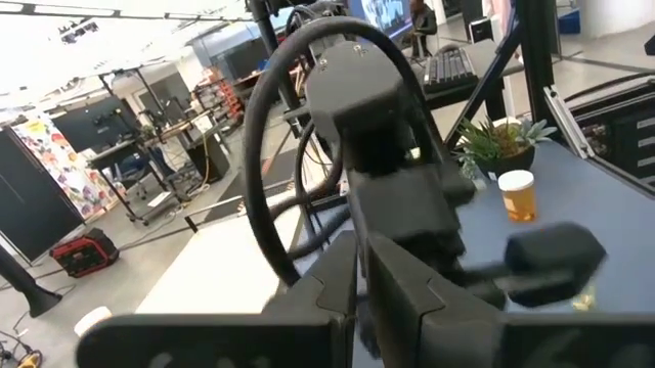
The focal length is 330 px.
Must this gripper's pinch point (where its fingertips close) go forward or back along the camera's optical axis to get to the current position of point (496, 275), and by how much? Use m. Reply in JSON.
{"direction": "forward", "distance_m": 0.072}

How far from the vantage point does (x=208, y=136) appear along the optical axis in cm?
401.1

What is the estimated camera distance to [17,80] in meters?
3.926

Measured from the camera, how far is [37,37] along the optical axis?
3.872 m

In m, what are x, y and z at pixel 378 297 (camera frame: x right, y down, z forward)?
(0.012, 0.028, 0.084)

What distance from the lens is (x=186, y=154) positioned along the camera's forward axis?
4.159 m

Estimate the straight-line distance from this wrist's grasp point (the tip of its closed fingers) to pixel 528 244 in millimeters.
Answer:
114

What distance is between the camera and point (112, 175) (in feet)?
12.367

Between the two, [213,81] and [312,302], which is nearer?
[312,302]

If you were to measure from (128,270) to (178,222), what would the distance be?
70.7 cm

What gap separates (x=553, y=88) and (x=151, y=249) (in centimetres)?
339.5

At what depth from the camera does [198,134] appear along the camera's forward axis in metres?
4.082

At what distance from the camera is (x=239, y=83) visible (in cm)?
437.2

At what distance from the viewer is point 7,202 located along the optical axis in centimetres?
356.2

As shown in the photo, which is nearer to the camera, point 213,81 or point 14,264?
point 14,264

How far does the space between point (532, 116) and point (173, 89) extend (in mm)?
4363

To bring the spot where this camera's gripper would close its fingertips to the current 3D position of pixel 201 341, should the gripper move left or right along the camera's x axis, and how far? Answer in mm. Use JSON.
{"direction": "left", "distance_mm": 24}

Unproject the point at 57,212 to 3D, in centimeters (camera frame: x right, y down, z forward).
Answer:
(-329.9, 30.1, 396.5)

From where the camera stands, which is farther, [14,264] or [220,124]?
[220,124]

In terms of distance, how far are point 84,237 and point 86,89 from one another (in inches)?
84.05

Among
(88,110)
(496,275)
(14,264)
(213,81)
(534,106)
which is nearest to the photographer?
(496,275)

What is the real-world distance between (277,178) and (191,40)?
2.413 m

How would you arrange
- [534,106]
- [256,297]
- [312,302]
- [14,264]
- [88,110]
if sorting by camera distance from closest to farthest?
1. [312,302]
2. [256,297]
3. [534,106]
4. [14,264]
5. [88,110]

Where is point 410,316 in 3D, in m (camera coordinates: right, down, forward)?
(0.015, 0.024, 0.062)

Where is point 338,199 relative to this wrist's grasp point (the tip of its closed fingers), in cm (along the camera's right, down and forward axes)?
(0.7, 0.9, 62.7)

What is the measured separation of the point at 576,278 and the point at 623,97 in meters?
0.677

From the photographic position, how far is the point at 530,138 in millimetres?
536
